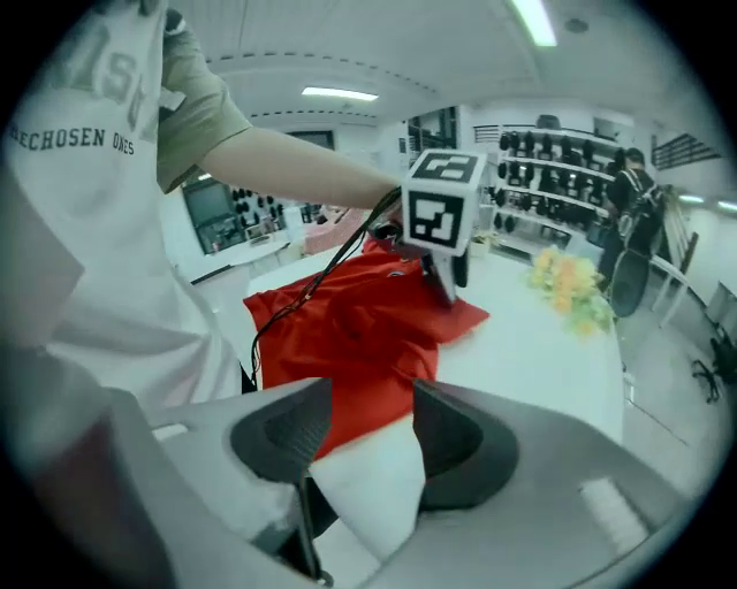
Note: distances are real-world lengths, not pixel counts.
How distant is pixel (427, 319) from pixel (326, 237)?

1.820m

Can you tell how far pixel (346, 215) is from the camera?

1.768m

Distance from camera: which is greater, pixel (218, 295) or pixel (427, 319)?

pixel (218, 295)

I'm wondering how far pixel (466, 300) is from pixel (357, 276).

0.227m

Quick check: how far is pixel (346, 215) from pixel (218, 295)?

2.349m

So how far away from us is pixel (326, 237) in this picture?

1.842m

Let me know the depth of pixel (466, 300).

0.299m

